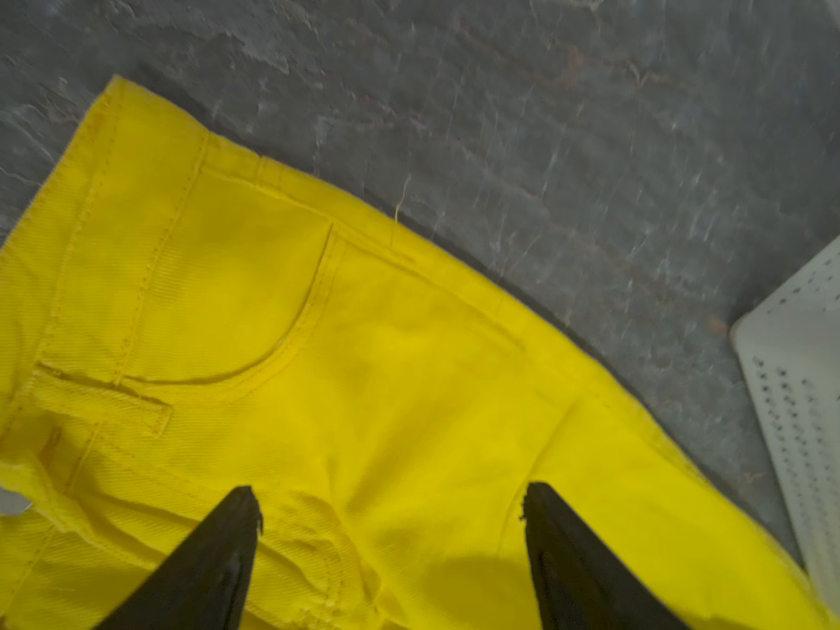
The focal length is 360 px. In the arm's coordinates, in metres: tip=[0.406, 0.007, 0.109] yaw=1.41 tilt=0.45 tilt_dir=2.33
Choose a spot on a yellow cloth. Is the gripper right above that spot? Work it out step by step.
Yellow cloth: at (213, 331)
Spot straight below the gripper: (330, 390)
Error right in the image: about -0.051 m
Error up in the image: about 0.030 m
Image right, in the arm's axes = (cos(yaw), sin(yaw)) = (cos(1.41), sin(1.41)) = (0.160, 0.987)
Image up, in the arm's axes = (-sin(yaw), cos(yaw)) = (-0.987, 0.160)
Move = error right * image right + error up * image up = -0.051 * (0.160, 0.987) + 0.030 * (-0.987, 0.160) = (-0.038, -0.046) m
Target = tip + move = (0.406, 0.007) + (-0.038, -0.046) = (0.368, -0.039) m
Length of the move = sqrt((-0.038)^2 + (-0.046)^2) = 0.060 m
Lined up (within 0.02 m)? 0.060 >= 0.02, so no
